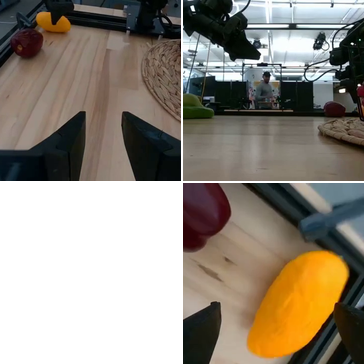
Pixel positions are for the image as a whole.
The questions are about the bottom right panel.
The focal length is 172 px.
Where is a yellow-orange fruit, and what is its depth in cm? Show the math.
Position in the image: (300, 307)
Endpoints: (262, 357), (331, 253)
Apparent size = sqrt((331 - 262)**2 + (357 - 253)**2) = 125 px
True size ~ 11.2 cm
Depth = focal length * true size / apparent size = 172 * 11.2 / 125 = 15.4 cm
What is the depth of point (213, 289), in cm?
16.6
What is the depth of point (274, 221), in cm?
17.0
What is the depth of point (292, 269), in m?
0.15
